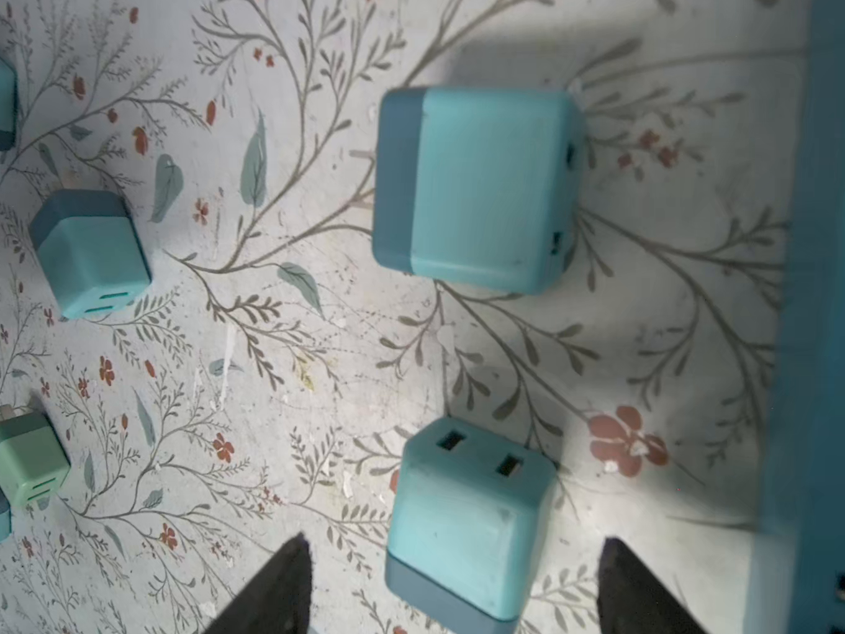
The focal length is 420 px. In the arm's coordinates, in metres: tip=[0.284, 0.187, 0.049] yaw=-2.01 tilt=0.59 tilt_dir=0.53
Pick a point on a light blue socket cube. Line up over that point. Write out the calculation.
Light blue socket cube: pixel (478, 151)
Going straight down, the gripper lands at: (474, 528)
Gap right in the picture ≈ 0.001 m
Gap up in the picture ≈ 0.085 m
Picture right, in the arm's axes = (cos(yaw), sin(yaw)) = (cos(-2.01), sin(-2.01)) = (-0.425, -0.905)
Picture up, in the arm's axes = (-sin(yaw), cos(yaw)) = (0.905, -0.425)
Move = gap right · picture right + gap up · picture up = 0.001 · (-0.425, -0.905) + 0.085 · (0.905, -0.425) = (0.077, -0.037) m
New position = tip + move = (0.284, 0.187) + (0.077, -0.037) = (0.361, 0.150) m
Distance to move = √(0.077² + (-0.037)²) = 0.085 m
Already lined up (within 0.02 m)? 0.085 ≥ 0.02, so no
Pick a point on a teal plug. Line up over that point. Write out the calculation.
Teal plug: pixel (81, 226)
Going straight down, the gripper lands at: (474, 528)
Gap right in the picture ≈ -0.192 m
Gap up in the picture ≈ 0.075 m
Picture right, in the arm's axes = (cos(yaw), sin(yaw)) = (cos(-2.01), sin(-2.01)) = (-0.425, -0.905)
Picture up, in the arm's axes = (-sin(yaw), cos(yaw)) = (0.905, -0.425)
Move = gap right · picture right + gap up · picture up = -0.192 · (-0.425, -0.905) + 0.075 · (0.905, -0.425) = (0.149, 0.142) m
New position = tip + move = (0.284, 0.187) + (0.149, 0.142) = (0.433, 0.329) m
Distance to move = √(0.149² + 0.142²) = 0.206 m
Already lined up (within 0.02 m)? 0.206 ≥ 0.02, so no
